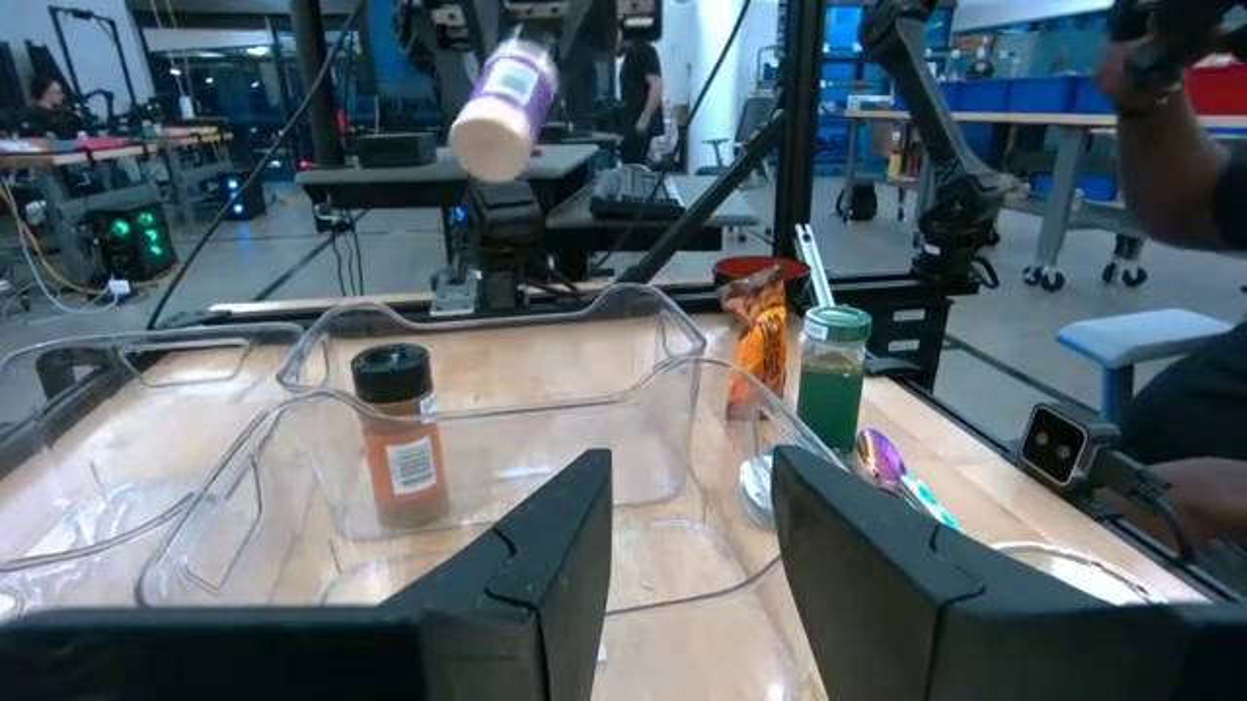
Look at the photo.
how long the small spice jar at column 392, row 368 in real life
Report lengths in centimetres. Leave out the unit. 11.4
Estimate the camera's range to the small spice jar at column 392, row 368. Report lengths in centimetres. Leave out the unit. 36.2
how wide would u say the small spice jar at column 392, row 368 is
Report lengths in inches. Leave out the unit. 1.6
